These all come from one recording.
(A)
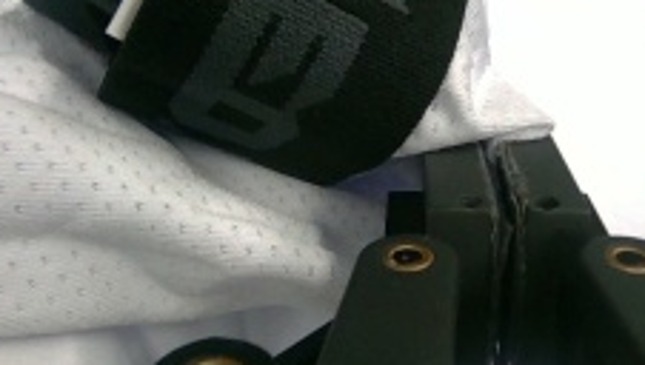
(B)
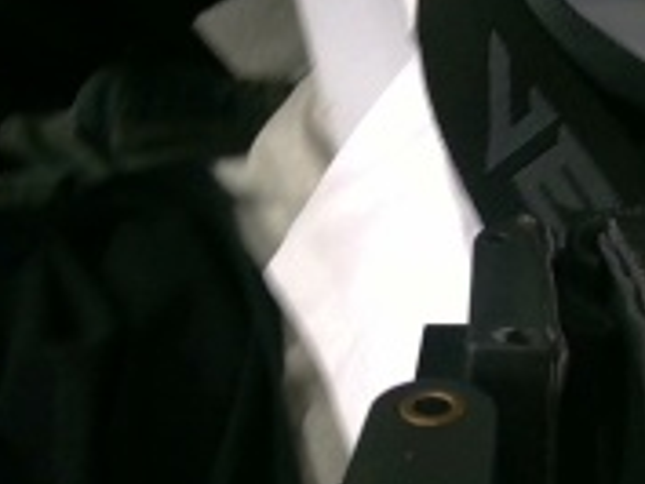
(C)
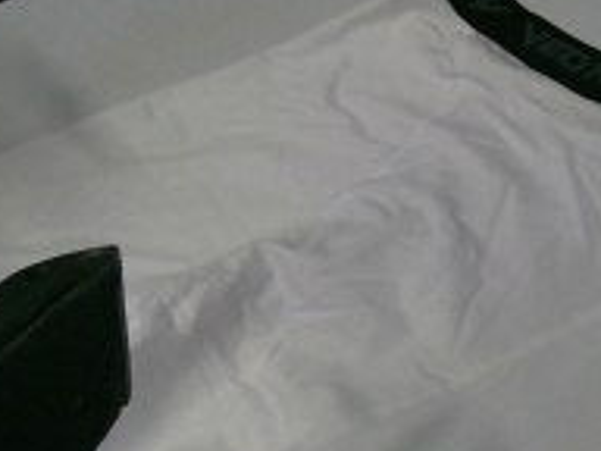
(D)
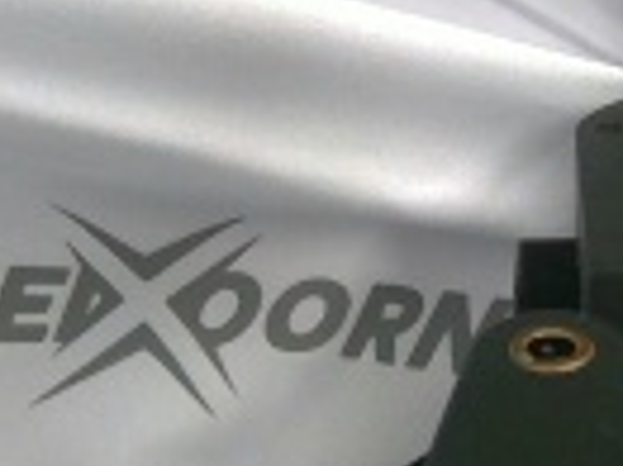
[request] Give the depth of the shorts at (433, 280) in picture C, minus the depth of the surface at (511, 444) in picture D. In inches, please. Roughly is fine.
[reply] 8 in
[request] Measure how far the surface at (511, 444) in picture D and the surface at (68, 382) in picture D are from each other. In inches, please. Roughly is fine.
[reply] 5 in
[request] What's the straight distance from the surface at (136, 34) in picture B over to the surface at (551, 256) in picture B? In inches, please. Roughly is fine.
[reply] 20 in
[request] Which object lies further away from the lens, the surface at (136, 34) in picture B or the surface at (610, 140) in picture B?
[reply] the surface at (136, 34) in picture B
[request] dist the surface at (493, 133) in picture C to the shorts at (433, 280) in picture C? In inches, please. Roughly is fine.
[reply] 4 in
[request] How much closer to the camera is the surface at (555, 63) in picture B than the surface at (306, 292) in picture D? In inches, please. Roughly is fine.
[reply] 1 in
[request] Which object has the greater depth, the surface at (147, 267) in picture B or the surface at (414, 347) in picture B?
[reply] the surface at (147, 267) in picture B
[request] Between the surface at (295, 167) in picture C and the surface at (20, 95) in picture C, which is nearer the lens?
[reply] the surface at (295, 167) in picture C
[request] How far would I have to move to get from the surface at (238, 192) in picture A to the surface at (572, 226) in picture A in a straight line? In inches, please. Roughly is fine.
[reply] 2 in
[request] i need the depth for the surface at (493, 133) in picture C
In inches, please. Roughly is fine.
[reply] 13 in
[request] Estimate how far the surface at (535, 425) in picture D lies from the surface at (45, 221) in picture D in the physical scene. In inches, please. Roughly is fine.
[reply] 5 in
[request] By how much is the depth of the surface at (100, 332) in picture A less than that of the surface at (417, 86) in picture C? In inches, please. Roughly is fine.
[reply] 10 in
